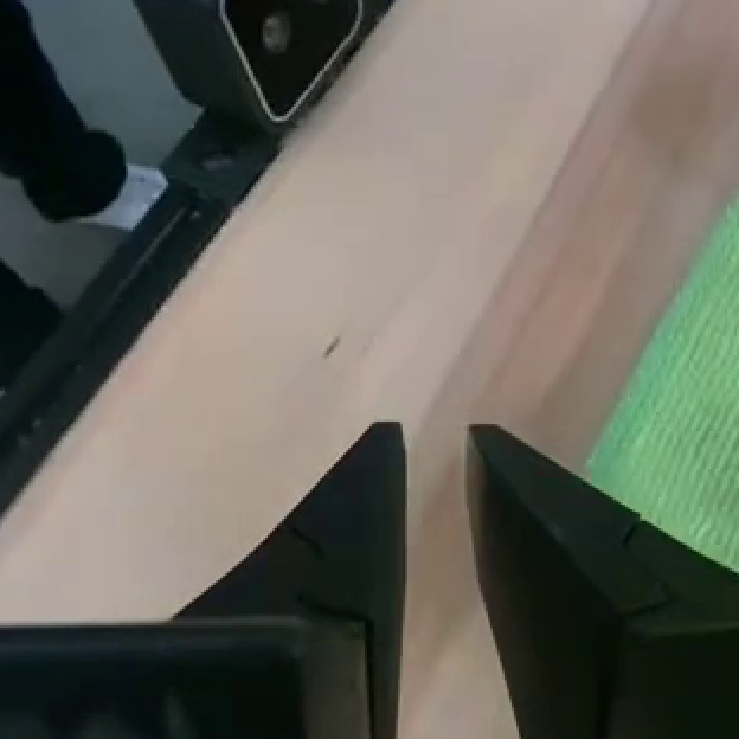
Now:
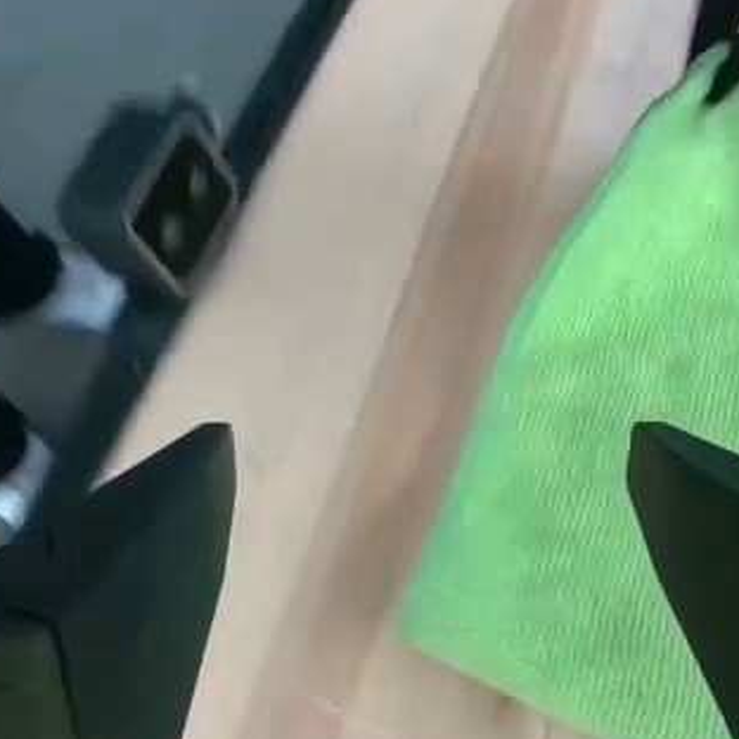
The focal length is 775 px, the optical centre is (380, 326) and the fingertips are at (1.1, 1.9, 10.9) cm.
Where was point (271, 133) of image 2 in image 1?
out of view
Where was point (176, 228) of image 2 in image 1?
[284, 32]
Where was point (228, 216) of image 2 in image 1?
[347, 47]
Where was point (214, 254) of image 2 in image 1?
[319, 92]
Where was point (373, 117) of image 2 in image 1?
out of view
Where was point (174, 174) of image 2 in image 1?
out of view
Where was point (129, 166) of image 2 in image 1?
out of view
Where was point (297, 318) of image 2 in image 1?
[420, 181]
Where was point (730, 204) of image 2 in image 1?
out of view
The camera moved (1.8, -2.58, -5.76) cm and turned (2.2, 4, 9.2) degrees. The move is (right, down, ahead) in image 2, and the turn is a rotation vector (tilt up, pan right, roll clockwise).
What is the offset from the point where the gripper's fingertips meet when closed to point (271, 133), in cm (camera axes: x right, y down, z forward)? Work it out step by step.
In image 1: out of view, so can't triangulate
Depth by eye ~ 28.6 cm
Right of the camera = (x - centre x) * depth / focal length = (271 - 380) * 28.6 / 775 = -4.0 cm
Down from the camera = (y - centre y) * depth / focal length = (133 - 326) * 28.6 / 775 = -7.1 cm
From the fingertips = (right, down, depth) - fingertips = (-4.0, -7.1, 28.6) - (1.1, 1.9, 10.9) = (-5.1, -9.0, 17.7) cm
Between the fingers? no
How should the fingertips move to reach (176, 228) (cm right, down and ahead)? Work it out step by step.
In image 1: (284, 32)
Lens distortion: small
Corrected for the turn = (284, 32) rotated by (-2.2, -4, -9.2) degrees = (187, 85)
Disparity in y = 85 - 228 = -143 px
Pixels from centre = 85 - 326 = -241 px
Depth = (focal length * move down - pixels from centre * move ahead) / disparity = (775 * (-2.58) - (-241) * (-5.76)) / (-143) = (-1999.5 - 1388.16) / (-143) = -3387.66 / (-143) = 23.7 cm
Right of the camera = (x - centre x) * depth / focal length = (176 - 380) * 23.7 / 775 = -6.2 cm
Down from the camera = (y - centre y) * depth / focal length = (228 - 326) * 23.7 / 775 = -3.0 cm
From the fingertips = (right, down, depth) - fingertips = (-6.2, -3.0, 23.7) - (1.1, 1.9, 10.9) = (-7.3, -4.9, 12.8) cm
Between the fingers? no
